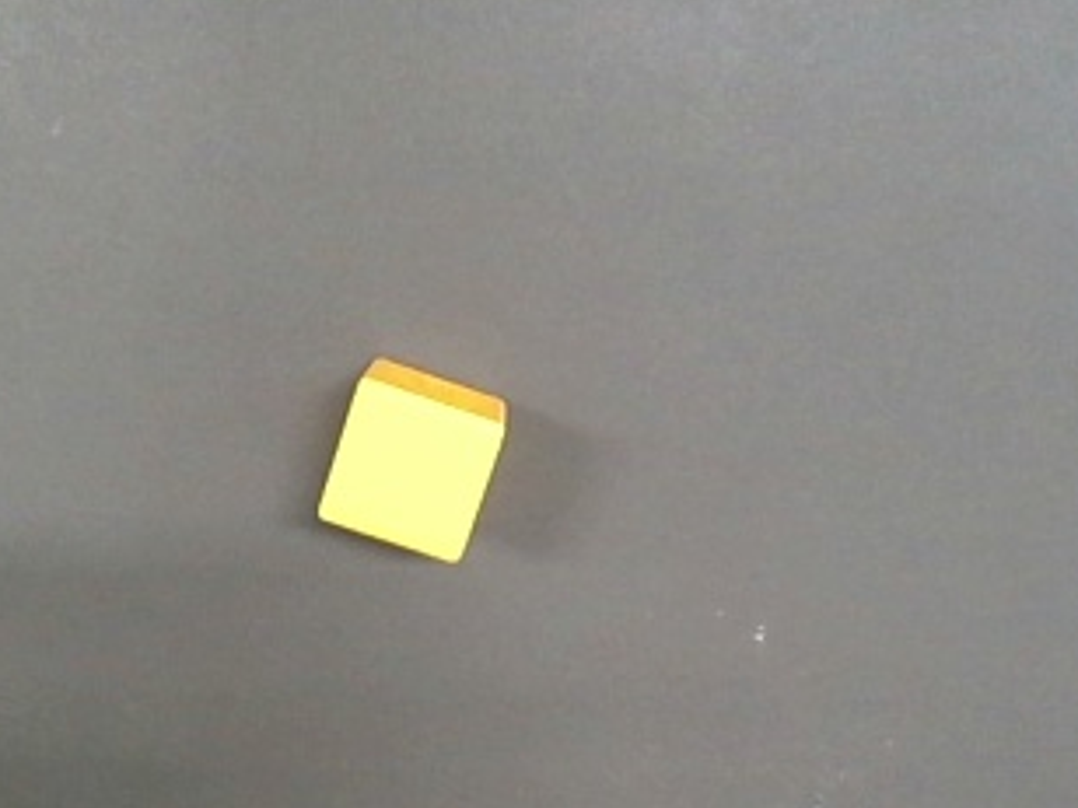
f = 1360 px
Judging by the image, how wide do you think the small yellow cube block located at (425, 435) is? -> Roughly 5 centimeters.
